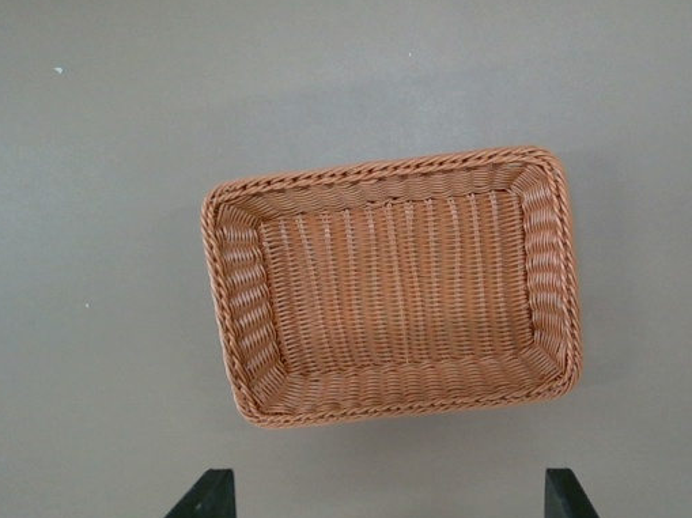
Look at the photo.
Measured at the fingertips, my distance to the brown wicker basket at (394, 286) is 39.7 cm.
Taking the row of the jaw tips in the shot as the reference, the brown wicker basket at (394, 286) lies above it.
